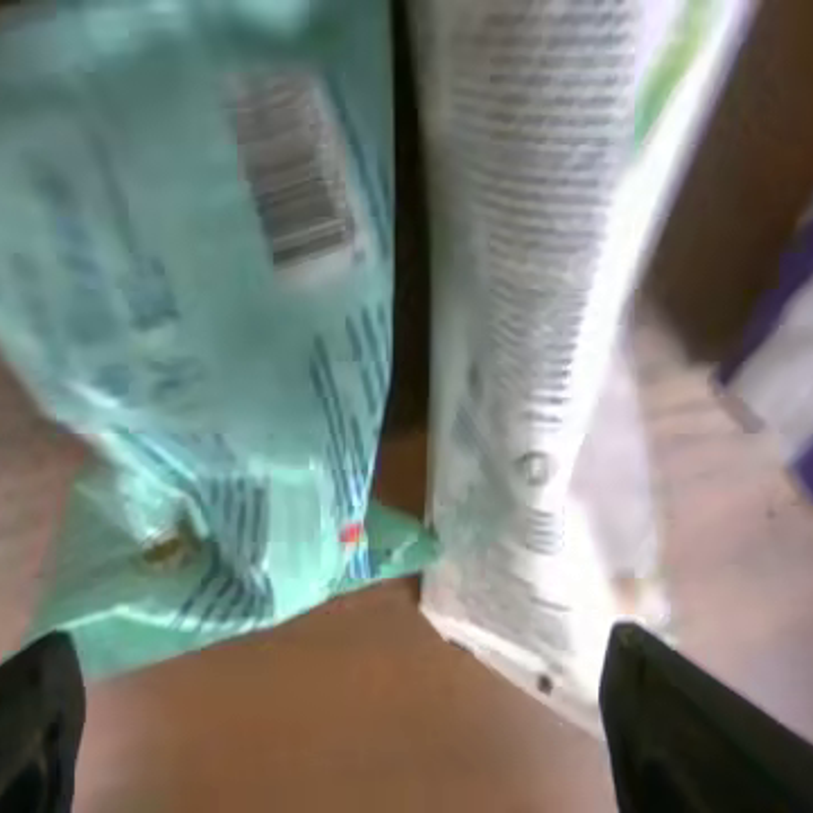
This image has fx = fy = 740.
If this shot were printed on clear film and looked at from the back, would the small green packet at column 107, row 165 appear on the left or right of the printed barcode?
Right.
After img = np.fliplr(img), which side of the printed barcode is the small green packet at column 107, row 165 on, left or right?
Right.
